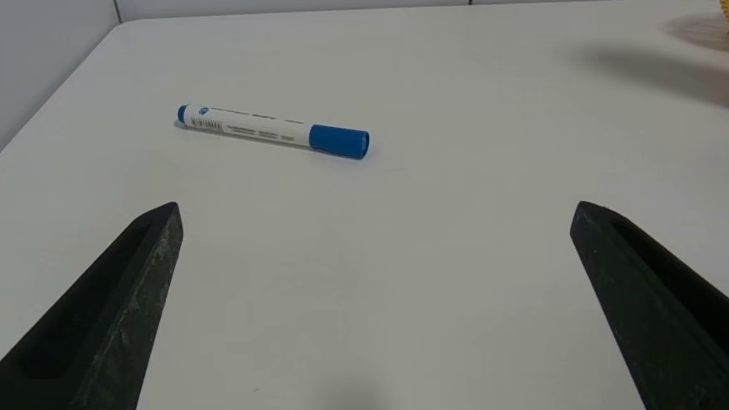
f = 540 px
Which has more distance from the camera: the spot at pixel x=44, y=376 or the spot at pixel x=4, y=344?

The spot at pixel x=4, y=344.

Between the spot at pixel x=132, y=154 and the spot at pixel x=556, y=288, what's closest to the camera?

The spot at pixel x=556, y=288.

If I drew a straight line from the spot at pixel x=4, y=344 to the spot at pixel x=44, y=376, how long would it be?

Approx. 0.200 metres.

